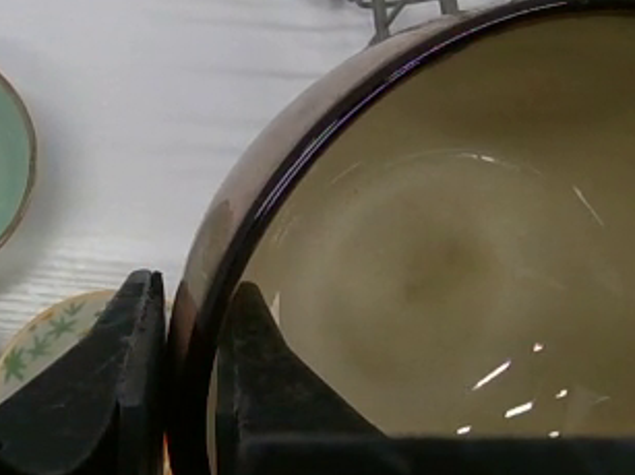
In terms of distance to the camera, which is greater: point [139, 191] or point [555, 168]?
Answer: point [139, 191]
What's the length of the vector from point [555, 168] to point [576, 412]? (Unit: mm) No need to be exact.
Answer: 56
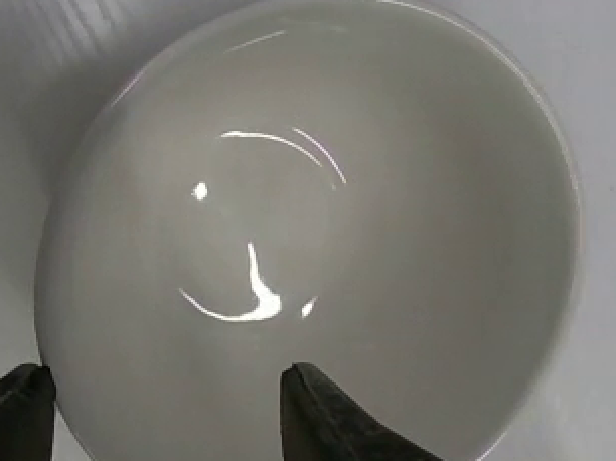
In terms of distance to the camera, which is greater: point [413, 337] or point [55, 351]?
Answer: point [413, 337]
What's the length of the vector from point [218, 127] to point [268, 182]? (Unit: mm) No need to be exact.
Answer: 20
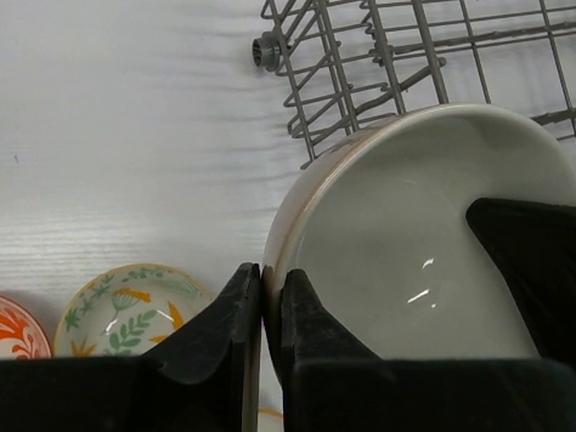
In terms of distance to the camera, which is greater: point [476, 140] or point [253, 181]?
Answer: point [253, 181]
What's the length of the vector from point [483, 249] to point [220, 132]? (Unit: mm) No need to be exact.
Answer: 299
